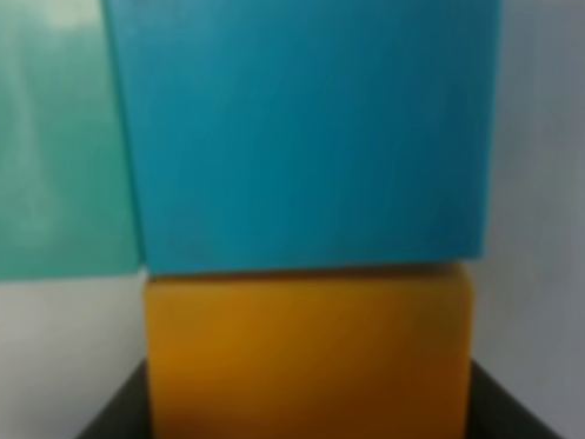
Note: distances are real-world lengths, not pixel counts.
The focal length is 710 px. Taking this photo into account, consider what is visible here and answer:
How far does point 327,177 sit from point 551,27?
5.2 centimetres

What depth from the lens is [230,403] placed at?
9.5cm

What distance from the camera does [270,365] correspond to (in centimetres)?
9.4

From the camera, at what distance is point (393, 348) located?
0.09m

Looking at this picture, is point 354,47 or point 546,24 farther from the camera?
point 546,24

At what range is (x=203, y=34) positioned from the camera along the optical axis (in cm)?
8.2

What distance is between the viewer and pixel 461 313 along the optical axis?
0.09 metres

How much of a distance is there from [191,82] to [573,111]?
6.8 cm

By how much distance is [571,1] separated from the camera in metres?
0.11

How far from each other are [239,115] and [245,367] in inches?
1.31

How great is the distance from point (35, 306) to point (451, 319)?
76 millimetres

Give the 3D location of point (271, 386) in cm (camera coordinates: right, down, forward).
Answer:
(-0.3, 2.2, 9.5)

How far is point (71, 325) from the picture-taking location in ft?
0.43

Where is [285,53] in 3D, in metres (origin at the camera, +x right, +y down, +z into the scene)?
(-0.001, -0.019, 0.082)

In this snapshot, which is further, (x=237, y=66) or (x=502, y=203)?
(x=502, y=203)

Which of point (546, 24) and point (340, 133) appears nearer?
point (340, 133)

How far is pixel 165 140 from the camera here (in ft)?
0.28

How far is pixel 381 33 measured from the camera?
0.269 feet

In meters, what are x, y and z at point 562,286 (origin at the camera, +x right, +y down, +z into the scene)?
(0.049, 0.012, 0.132)

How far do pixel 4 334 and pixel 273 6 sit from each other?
0.08 m
